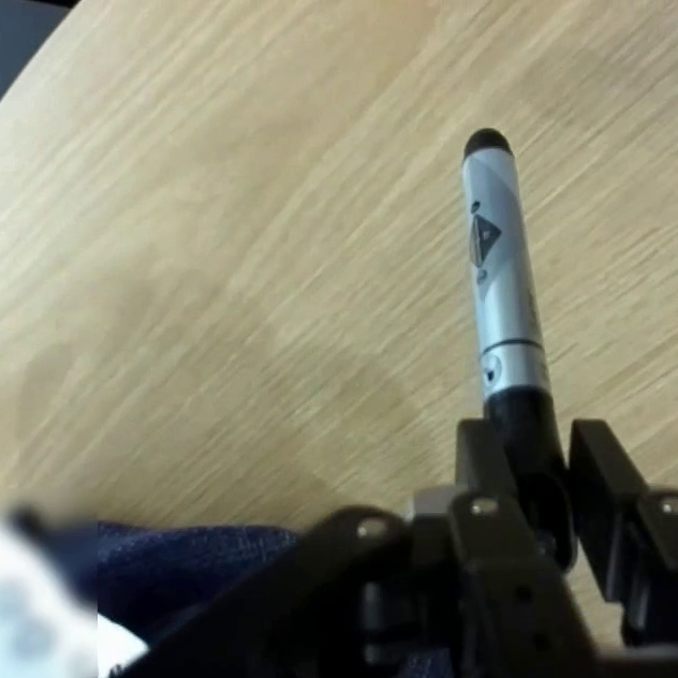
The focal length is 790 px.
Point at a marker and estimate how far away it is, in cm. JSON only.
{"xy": [517, 401], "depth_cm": 17.4}
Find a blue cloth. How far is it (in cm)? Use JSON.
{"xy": [150, 575], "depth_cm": 26.4}
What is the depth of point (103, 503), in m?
0.336
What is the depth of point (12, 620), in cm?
25.2
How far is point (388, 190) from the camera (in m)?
0.270
